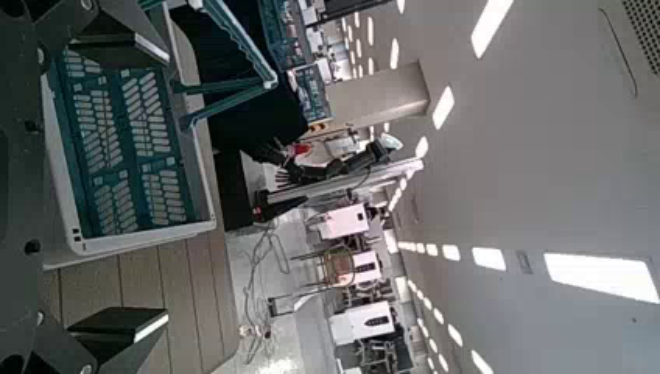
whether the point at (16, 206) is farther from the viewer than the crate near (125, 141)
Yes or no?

no

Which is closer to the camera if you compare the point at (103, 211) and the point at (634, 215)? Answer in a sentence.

Of the two, the point at (103, 211) and the point at (634, 215), the one nearest the camera is the point at (103, 211).

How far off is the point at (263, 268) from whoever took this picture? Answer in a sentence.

The camera is separated from the point at (263, 268) by 3.23 meters.

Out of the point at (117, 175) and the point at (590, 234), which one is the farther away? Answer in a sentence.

Of the pair the point at (117, 175) and the point at (590, 234), the one farther out is the point at (590, 234).

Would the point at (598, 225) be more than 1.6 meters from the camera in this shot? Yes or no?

yes

